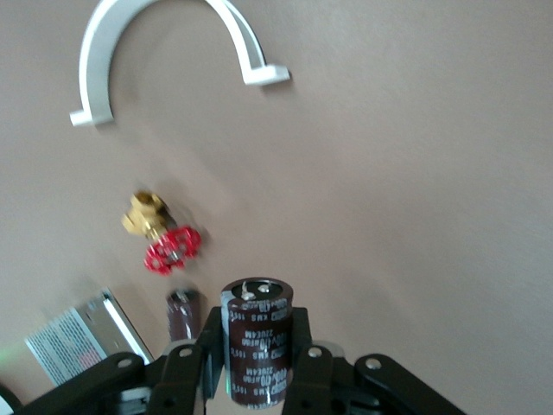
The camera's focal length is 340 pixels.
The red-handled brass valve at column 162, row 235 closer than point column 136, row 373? No.
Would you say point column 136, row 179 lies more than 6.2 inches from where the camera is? Yes.
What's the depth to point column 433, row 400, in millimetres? 92 millimetres.
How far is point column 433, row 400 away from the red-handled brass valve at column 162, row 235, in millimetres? 228 millimetres.
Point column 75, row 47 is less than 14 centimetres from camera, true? No.
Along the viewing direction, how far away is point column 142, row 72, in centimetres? 28.7 centimetres.
